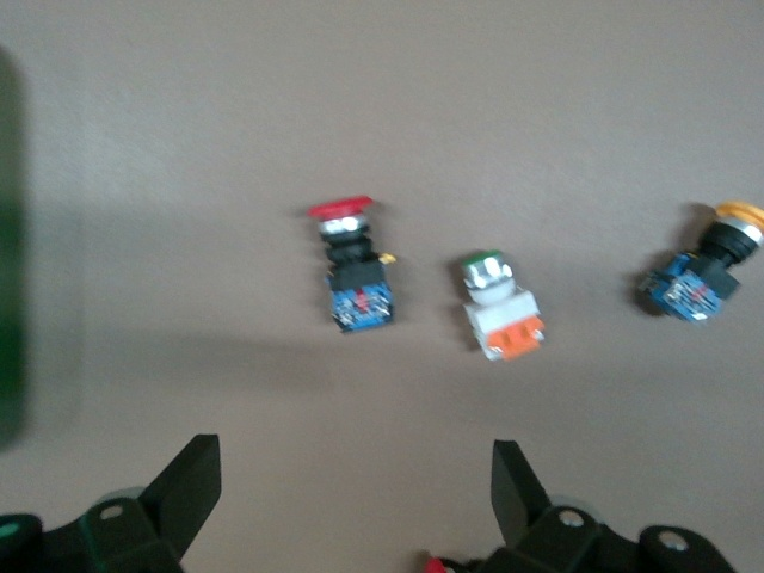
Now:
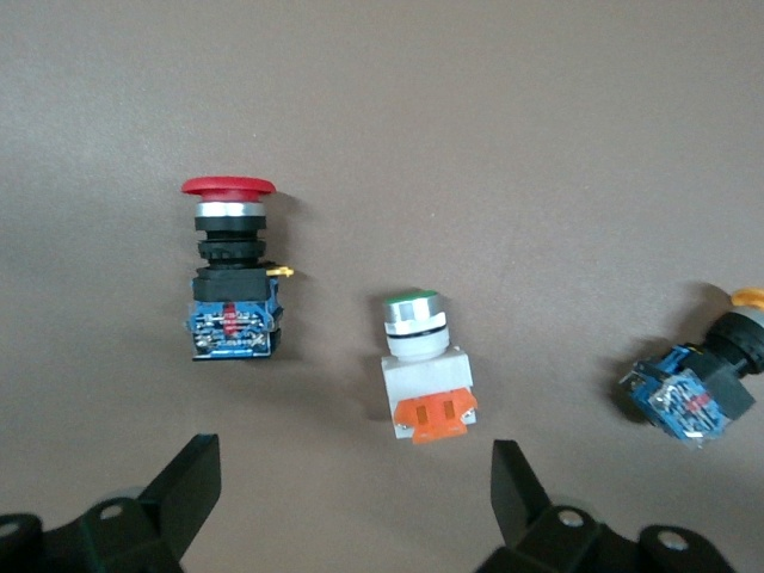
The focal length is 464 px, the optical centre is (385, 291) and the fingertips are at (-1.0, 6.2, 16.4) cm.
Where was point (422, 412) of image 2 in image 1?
[506, 337]
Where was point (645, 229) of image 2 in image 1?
[643, 172]
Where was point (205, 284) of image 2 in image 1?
[339, 279]
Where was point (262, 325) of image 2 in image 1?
[383, 299]
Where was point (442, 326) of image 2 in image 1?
[509, 275]
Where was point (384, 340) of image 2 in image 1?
[466, 292]
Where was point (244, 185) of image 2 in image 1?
[350, 203]
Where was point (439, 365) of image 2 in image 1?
[512, 303]
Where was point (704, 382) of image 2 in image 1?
[701, 277]
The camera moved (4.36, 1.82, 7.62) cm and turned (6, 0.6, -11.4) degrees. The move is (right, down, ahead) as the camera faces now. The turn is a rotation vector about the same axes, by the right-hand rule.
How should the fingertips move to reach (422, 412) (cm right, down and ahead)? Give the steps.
Same point in image 1: (506, 337)
Lens distortion: small
Without the rotation = (506, 337) rotated by (-6, -0.6, 11.4) degrees = (487, 409)
Shift in x = 487 − 422 = 65 px
Pixels from centre = 487 − 385 = 102 px
Depth = (focal length × move right − pixels from centre × move ahead) / shift = (464 × 4.36 − 102 × 7.62) / 65 = (2023.04 − 777.24) / 65 = 1245.8 / 65 = 19.2 cm
Right of the camera = (x − centre x) × depth / focal length = (422 − 385) × 19.2 / 464 = 1.5 cm
Down from the camera = (y − centre y) × depth / focal length = (412 − 291) × 19.2 / 464 = 5.0 cm
From the fingertips = (right, down, depth) − fingertips = (1.5, 5.0, 19.2) − (-1.0, 6.2, 16.4) = (2.5, -1.2, 2.8) cm
Between the fingers? no
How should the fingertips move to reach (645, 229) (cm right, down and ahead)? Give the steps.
Same point in image 1: (643, 172)
Lens distortion: small
Without the rotation = (643, 172) rotated by (-6, -0.6, 11.4) degrees = (646, 274)
Shift in y = 274 − 229 = 45 px
Pixels from centre = 274 − 291 = -17 px
Depth = (focal length × move down − pixels from centre × move ahead) / shift = (464 × 1.82 − (-17) × 7.62) / 45 = (844.48 − (-129.54)) / 45 = 974.02 / 45 = 21.6 cm
Right of the camera = (x − centre x) × depth / focal length = (645 − 385) × 21.6 / 464 = 12.1 cm
Down from the camera = (y − centre y) × depth / focal length = (229 − 291) × 21.6 / 464 = -2.9 cm
From the fingertips = (right, down, depth) − fingertips = (12.1, -2.9, 21.6) − (-1.0, 6.2, 16.4) = (13.1, -9.1, 5.2) cm
Between the fingers? no
